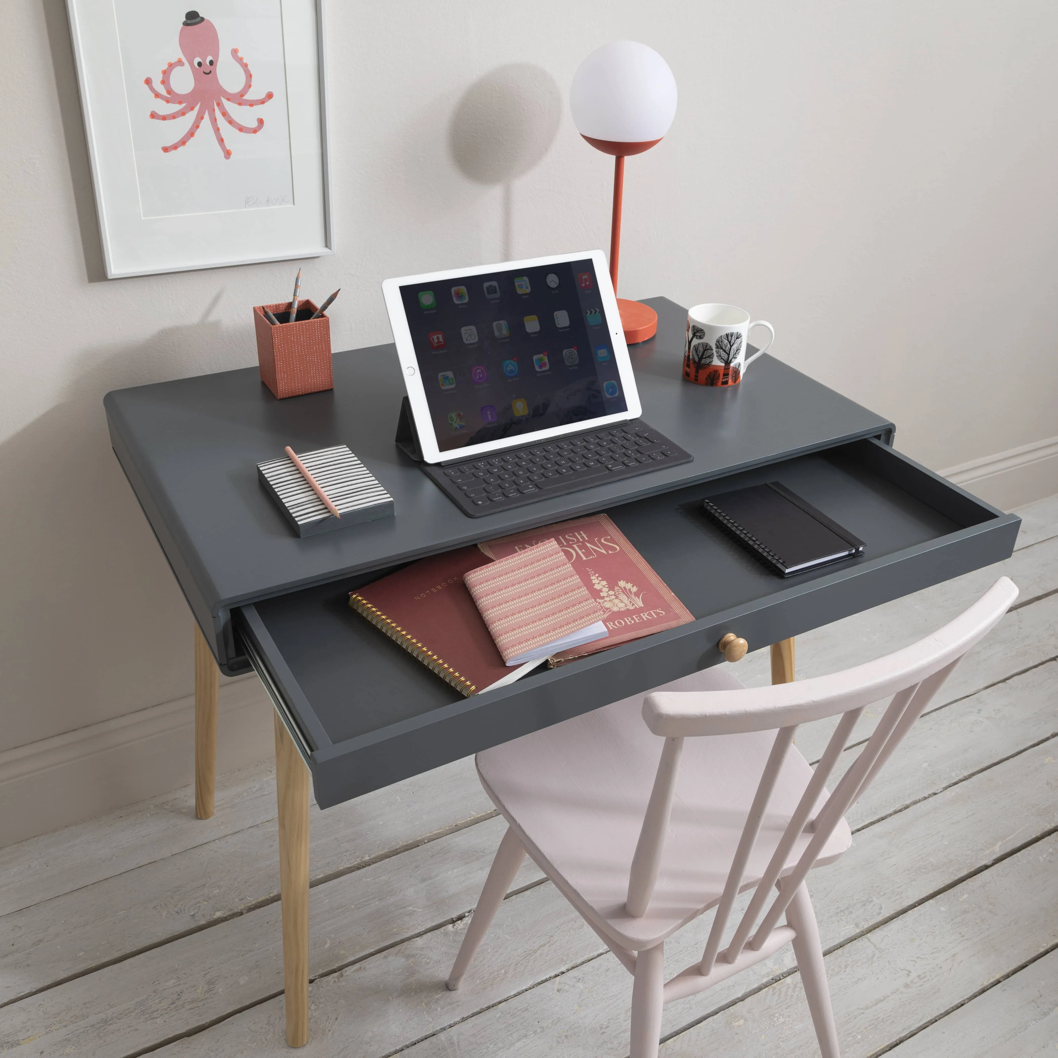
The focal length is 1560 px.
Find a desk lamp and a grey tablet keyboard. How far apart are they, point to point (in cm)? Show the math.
Desk lamp: at (624, 129), depth ≈ 219.1 cm
Grey tablet keyboard: at (555, 468), depth ≈ 202.0 cm
Offset across the image ≈ 49.3 cm
Depth offset = 219.1 − 202.0 = 17.1 cm
Total distance = √(offset across the image² + depth offset²) = √(49.3² + 17.1²) = 52.2 cm
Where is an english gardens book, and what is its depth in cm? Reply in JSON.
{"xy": [604, 580], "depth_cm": 192.9}
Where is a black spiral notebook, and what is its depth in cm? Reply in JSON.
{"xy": [781, 528], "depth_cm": 204.4}
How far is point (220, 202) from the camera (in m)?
2.176
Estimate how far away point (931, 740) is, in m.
2.764
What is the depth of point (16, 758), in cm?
245.7
